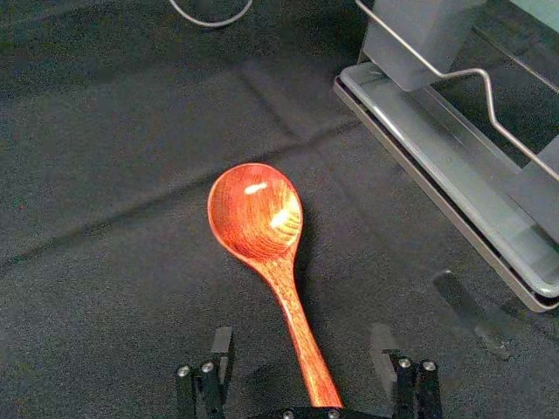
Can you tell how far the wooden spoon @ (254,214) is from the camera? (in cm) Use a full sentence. Relative to the camera, the wooden spoon @ (254,214) sits at a depth of 23.5 cm.
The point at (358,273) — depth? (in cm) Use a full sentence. The camera sees the point at (358,273) at a depth of 22.6 cm.
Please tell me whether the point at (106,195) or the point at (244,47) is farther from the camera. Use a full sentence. Of the point at (106,195) and the point at (244,47), the one farther from the camera is the point at (244,47).
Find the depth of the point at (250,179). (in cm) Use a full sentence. The camera depth at the point at (250,179) is 23.5 cm.
